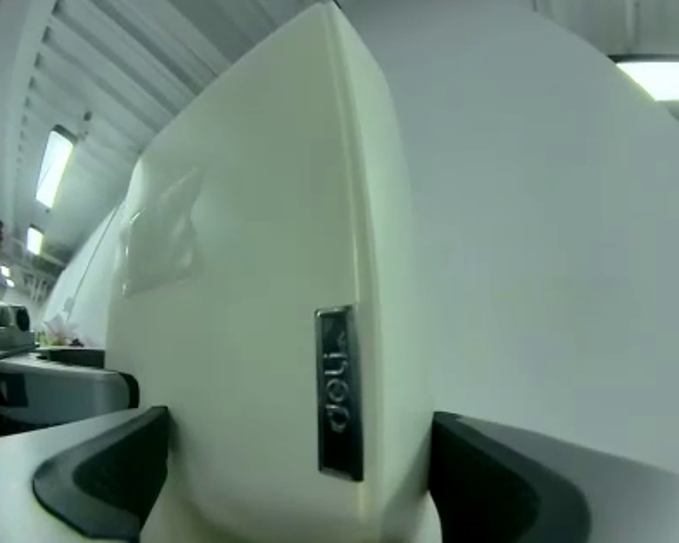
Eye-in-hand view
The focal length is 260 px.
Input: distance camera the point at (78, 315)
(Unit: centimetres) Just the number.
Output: 88.1
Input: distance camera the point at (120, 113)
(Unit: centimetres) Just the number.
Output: 125.4
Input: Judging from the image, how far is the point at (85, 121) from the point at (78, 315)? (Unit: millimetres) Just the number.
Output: 1507
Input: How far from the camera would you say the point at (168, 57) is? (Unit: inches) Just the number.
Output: 41.1
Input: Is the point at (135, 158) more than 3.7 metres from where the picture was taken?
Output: Nope.
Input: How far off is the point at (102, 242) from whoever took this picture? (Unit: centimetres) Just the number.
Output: 111.5
